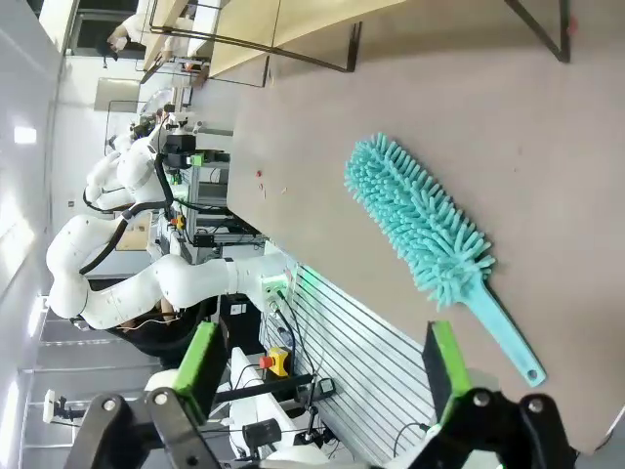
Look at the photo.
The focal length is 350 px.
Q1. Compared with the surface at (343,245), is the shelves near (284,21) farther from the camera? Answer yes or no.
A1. No.

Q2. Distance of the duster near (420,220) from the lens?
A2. 45.0 cm.

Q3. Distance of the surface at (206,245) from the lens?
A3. 254.3 cm.

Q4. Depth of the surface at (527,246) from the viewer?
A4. 34.1 cm.

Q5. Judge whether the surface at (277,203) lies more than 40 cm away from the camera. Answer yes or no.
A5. Yes.

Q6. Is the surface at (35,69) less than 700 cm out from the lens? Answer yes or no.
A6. Yes.

